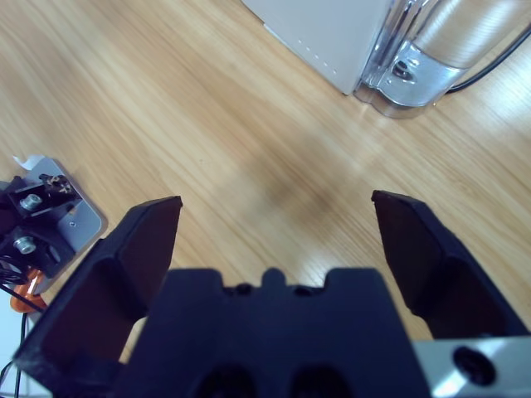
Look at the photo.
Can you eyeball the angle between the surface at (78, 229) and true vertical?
about 89 degrees
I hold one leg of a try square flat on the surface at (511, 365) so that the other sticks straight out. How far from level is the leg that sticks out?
about 43 degrees
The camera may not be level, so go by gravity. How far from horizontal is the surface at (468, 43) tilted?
about 88 degrees
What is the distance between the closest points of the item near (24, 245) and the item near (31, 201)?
about 2.3 centimetres
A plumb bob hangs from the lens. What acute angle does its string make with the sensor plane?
about 79 degrees
